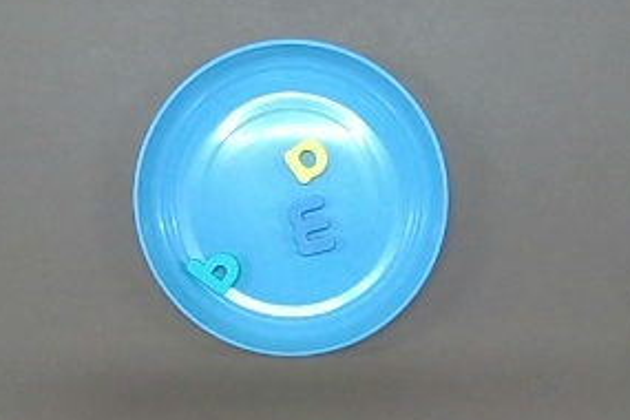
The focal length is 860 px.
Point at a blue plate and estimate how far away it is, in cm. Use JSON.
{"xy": [228, 129], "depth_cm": 54.9}
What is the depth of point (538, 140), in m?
0.552
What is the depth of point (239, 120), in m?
0.548
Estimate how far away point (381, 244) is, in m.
0.557
